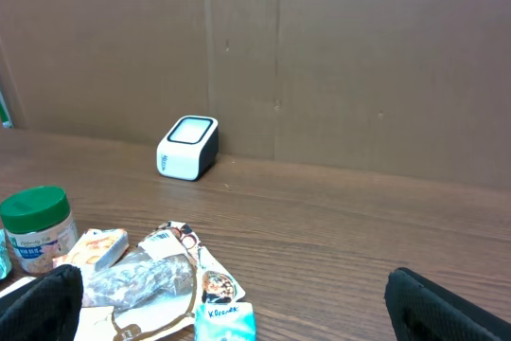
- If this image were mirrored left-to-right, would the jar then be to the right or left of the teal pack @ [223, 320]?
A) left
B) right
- B) right
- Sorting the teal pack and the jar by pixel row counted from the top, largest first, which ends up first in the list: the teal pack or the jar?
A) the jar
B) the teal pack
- B) the teal pack
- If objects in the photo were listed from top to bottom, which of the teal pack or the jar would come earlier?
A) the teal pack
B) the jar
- B) the jar
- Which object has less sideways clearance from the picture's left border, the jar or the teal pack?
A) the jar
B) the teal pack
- A) the jar
